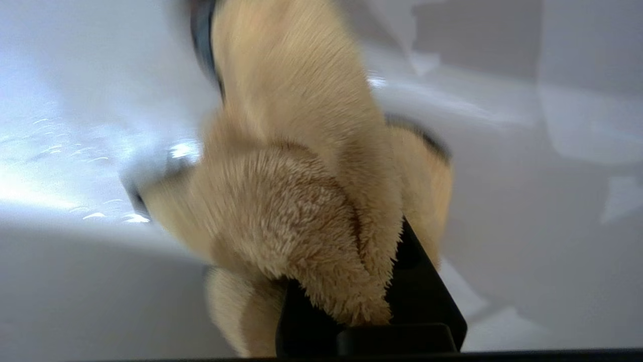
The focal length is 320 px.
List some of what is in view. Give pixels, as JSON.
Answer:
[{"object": "towel", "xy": [301, 201]}]

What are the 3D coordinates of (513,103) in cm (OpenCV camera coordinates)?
(10.3, -4.3, 17.3)

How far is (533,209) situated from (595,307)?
64mm

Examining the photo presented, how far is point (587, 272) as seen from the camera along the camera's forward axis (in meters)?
0.176

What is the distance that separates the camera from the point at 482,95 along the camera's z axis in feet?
0.559

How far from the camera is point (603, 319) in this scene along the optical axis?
17.8 cm

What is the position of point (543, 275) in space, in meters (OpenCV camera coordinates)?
(0.122, 0.051, 0.177)

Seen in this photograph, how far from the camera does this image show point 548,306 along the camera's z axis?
0.179 m

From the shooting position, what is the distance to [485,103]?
0.170 m

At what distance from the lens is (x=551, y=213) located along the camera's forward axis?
0.577 ft

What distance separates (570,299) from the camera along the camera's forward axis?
0.176m

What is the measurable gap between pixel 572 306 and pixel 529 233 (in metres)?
0.047

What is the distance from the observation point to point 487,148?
0.568 feet
